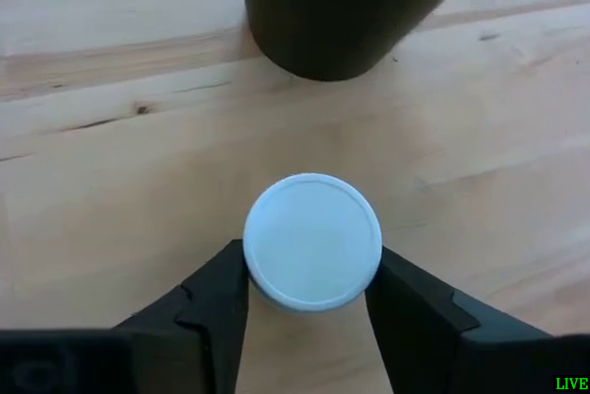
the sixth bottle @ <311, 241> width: 4 cm
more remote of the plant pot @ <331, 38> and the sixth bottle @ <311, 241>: the plant pot
